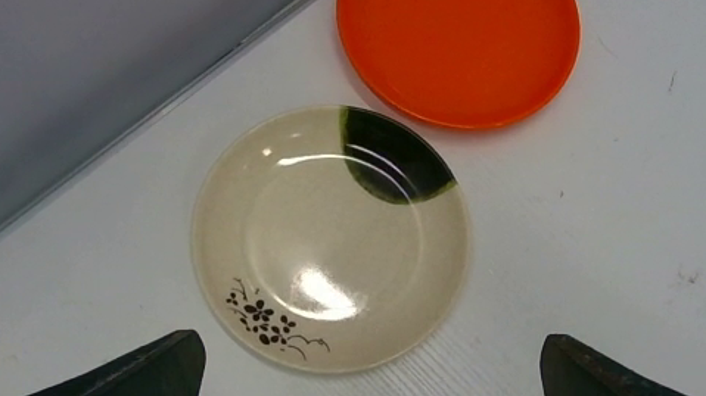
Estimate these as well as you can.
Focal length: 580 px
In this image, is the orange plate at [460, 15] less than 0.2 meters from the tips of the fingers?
no
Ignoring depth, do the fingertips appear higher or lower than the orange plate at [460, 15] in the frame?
lower
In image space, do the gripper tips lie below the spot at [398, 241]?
yes
